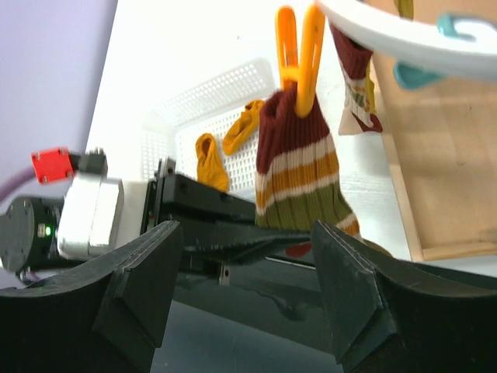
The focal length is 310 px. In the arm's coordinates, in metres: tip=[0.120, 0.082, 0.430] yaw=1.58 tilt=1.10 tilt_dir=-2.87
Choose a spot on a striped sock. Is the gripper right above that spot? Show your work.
Striped sock: pixel (297, 186)
Spot straight below the gripper: (296, 228)
Error right in the picture ≈ 0.009 m
Error up in the picture ≈ 0.028 m
Picture right, in the arm's axes = (cos(yaw), sin(yaw)) = (cos(1.58), sin(1.58)) = (-0.009, 1.000)
Picture up, in the arm's axes = (-sin(yaw), cos(yaw)) = (-1.000, -0.009)
Move = error right × picture right + error up × picture up = 0.009 × (-0.009, 1.000) + 0.028 × (-1.000, -0.009) = (-0.028, 0.009) m
Goal = tip + move = (0.120, 0.082) + (-0.028, 0.009) = (0.092, 0.091) m
Distance to move = √((-0.028)² + 0.009²) = 0.029 m
Lined up (within 0.02 m)? 0.029 ≥ 0.02, so no
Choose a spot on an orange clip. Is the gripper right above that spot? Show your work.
Orange clip: pixel (303, 73)
Spot straight below the gripper: (296, 228)
Error right in the picture ≈ 0.029 m
Error up in the picture ≈ 0.081 m
Picture right, in the arm's axes = (cos(yaw), sin(yaw)) = (cos(1.58), sin(1.58)) = (-0.009, 1.000)
Picture up, in the arm's axes = (-sin(yaw), cos(yaw)) = (-1.000, -0.009)
Move = error right × picture right + error up × picture up = 0.029 × (-0.009, 1.000) + 0.081 × (-1.000, -0.009) = (-0.081, 0.028) m
Goal = tip + move = (0.120, 0.082) + (-0.081, 0.028) = (0.039, 0.110) m
Distance to move = √((-0.081)² + 0.028²) = 0.086 m
Lined up (within 0.02 m)? 0.086 ≥ 0.02, so no
